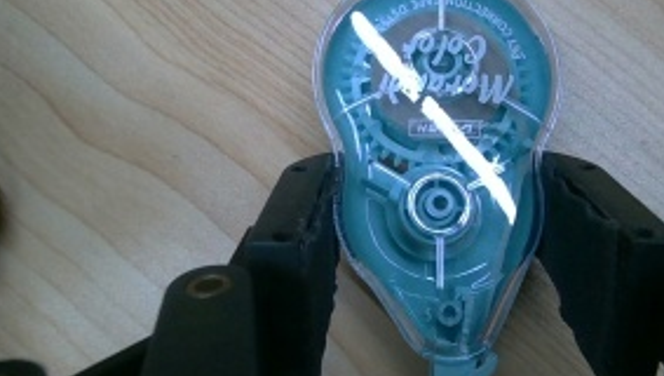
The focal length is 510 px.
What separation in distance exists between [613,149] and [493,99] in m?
0.046

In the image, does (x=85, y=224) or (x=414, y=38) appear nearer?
(x=414, y=38)

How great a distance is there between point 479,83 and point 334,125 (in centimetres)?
2.7

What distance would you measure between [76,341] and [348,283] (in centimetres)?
6.4

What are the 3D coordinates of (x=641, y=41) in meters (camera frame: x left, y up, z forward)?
(-0.076, 0.036, 0.114)

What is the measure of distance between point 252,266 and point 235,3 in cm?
8.4

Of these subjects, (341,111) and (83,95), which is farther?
(83,95)

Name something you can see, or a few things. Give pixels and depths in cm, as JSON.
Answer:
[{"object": "teal correction tape dispenser", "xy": [432, 165], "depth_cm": 8.7}]

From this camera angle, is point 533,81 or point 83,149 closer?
point 533,81

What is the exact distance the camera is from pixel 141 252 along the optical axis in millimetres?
126

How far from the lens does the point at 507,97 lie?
3.41 inches

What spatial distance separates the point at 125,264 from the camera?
0.126m

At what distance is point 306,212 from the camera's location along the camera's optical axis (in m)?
0.077

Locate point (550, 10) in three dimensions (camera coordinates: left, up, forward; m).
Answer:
(-0.054, 0.044, 0.118)

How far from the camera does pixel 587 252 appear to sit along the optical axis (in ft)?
0.239

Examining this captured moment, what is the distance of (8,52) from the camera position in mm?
138

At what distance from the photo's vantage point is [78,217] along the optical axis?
0.129 meters

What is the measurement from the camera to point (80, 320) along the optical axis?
0.415 feet
